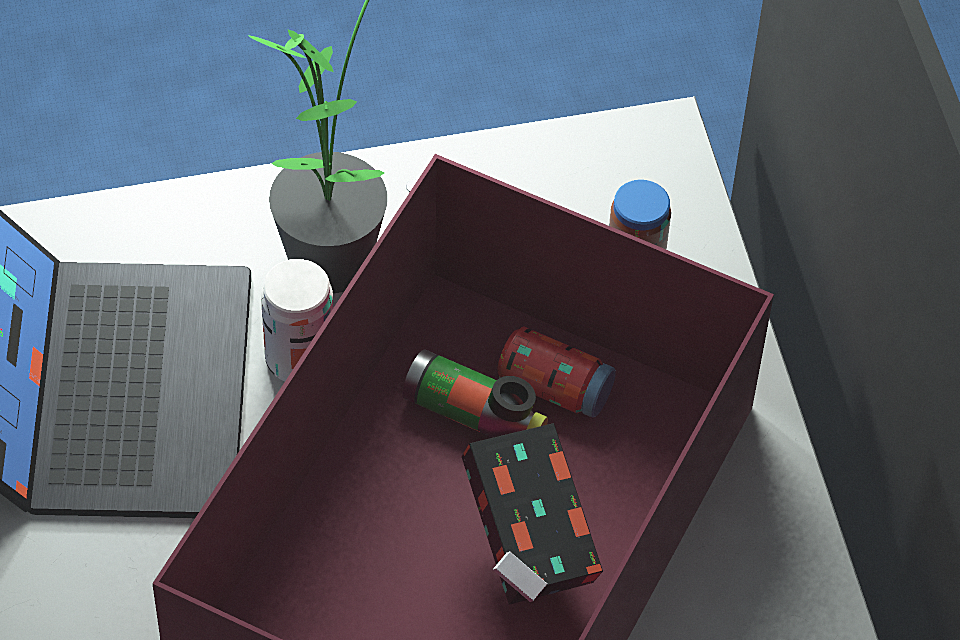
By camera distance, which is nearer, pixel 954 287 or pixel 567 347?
pixel 954 287

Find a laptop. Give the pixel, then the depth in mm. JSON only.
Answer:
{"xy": [117, 381], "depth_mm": 3157}

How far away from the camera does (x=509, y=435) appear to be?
2982mm

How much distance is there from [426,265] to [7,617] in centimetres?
61.4

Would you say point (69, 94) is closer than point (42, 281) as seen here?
No

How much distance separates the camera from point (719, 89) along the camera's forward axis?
13.990 ft

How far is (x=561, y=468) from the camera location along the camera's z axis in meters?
2.981

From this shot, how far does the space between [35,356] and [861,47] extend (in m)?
0.963

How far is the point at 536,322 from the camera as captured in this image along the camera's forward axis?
10.592ft

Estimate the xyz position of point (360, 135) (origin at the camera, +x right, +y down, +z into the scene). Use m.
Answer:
(-0.176, -0.271, 4.198)

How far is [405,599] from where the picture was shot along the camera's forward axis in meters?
3.022

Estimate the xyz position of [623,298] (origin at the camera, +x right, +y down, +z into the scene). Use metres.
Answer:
(0.157, -0.024, 3.120)

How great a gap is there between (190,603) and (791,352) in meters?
0.984

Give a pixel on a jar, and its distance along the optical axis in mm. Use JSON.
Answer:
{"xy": [557, 371], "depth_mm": 3118}

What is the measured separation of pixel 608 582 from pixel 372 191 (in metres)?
0.515

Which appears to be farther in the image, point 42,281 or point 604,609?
point 42,281

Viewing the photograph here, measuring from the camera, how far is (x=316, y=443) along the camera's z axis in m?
3.092

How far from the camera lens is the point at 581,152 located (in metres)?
3.373

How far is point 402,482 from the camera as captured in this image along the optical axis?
10.183ft
